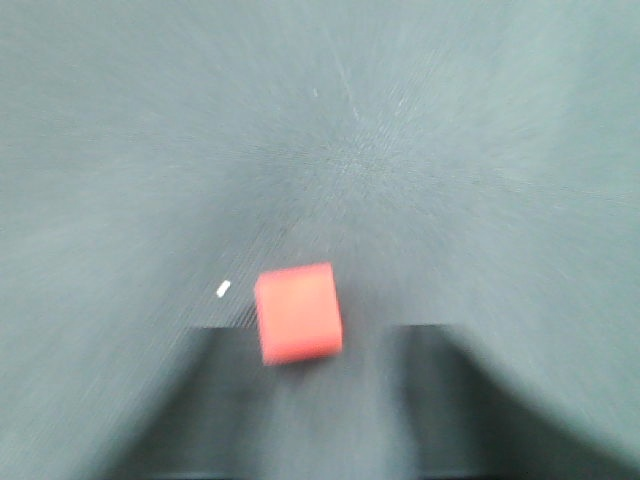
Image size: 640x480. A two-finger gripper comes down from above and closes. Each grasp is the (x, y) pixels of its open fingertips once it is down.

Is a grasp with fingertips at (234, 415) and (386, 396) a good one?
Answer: No

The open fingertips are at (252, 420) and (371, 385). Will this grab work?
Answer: No

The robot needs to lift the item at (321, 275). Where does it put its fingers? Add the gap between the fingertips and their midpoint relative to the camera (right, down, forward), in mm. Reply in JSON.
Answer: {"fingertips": [[242, 330], [356, 311]], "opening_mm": 59, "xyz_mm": [-10, 50, 254]}

